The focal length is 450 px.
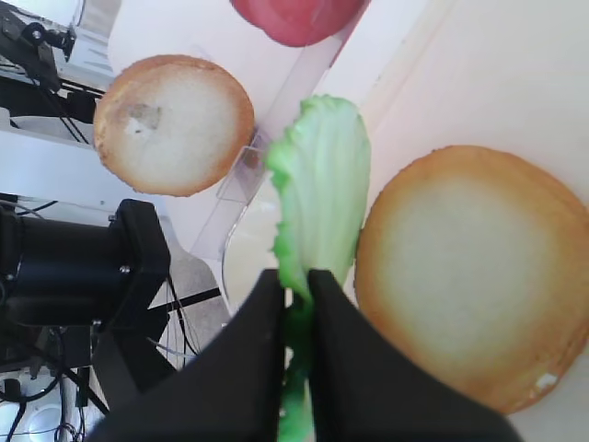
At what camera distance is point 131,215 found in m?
0.45

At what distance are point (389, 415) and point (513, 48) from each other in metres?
0.18

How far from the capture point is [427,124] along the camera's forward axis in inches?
8.49

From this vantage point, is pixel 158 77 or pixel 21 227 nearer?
pixel 158 77

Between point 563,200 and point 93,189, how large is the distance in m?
0.97

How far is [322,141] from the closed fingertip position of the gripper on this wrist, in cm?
4.6

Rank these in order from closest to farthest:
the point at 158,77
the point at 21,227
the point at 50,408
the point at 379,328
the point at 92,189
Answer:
the point at 379,328 → the point at 158,77 → the point at 21,227 → the point at 92,189 → the point at 50,408

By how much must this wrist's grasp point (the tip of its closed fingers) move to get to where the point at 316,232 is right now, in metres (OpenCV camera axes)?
(0.006, -0.018, 0.004)

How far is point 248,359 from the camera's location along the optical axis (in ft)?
0.25

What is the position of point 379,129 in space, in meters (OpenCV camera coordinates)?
(0.044, -0.041, 0.238)

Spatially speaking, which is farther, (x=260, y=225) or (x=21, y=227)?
(x=21, y=227)

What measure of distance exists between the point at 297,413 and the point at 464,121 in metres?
0.15

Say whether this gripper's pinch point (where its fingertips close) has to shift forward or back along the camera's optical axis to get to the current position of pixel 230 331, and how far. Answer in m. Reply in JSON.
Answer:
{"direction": "back", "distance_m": 0.037}

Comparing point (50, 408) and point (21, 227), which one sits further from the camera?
point (50, 408)

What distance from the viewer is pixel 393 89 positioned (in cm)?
23.5

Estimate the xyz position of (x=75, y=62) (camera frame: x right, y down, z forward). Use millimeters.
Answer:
(-562, -366, 1147)

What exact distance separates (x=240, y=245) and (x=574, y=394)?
185 millimetres

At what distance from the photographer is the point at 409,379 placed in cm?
6.8

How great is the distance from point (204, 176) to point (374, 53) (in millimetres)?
139

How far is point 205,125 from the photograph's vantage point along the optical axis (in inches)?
11.33

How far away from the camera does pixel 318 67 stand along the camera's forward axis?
264mm

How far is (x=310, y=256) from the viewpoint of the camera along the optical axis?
12.1 cm

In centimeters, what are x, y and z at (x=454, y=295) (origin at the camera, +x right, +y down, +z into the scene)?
(6.0, 3.4, 17.3)

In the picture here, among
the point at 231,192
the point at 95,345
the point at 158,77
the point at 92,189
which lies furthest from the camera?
the point at 92,189

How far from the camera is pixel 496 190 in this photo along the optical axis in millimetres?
167

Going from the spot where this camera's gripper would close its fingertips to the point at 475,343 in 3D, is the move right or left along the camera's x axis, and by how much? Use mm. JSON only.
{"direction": "right", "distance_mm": 65}

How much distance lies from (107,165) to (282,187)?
0.20 m
